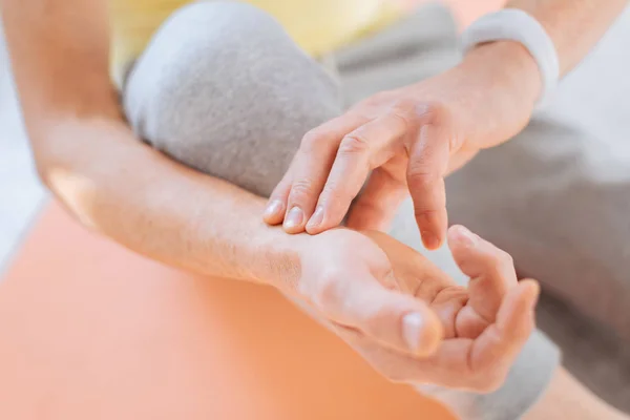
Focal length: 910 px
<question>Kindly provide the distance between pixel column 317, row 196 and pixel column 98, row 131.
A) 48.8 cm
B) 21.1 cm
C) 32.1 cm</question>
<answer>B)</answer>
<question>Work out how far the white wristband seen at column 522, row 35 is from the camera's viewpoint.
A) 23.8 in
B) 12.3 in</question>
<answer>A)</answer>
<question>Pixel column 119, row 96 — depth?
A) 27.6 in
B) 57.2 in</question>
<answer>A)</answer>
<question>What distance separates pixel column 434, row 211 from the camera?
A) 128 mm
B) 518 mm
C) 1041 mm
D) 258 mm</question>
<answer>B)</answer>
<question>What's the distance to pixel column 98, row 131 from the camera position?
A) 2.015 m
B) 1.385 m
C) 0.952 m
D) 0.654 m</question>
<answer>D)</answer>
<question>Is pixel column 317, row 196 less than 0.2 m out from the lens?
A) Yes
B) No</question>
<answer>B)</answer>
